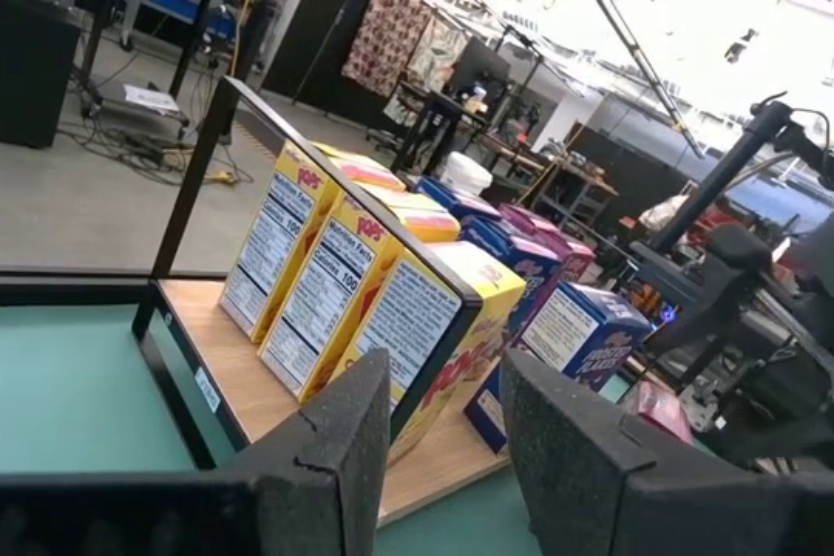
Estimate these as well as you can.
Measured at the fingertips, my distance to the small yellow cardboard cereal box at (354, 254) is 0.16 metres.
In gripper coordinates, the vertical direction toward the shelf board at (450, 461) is down.
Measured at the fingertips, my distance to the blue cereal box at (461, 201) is 0.28 metres.
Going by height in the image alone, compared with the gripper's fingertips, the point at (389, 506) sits lower.
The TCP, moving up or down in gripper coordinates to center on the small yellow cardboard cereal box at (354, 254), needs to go 0.02 metres down.
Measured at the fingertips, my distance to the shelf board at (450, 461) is 0.25 metres.
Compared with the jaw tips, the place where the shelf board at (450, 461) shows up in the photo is lower.
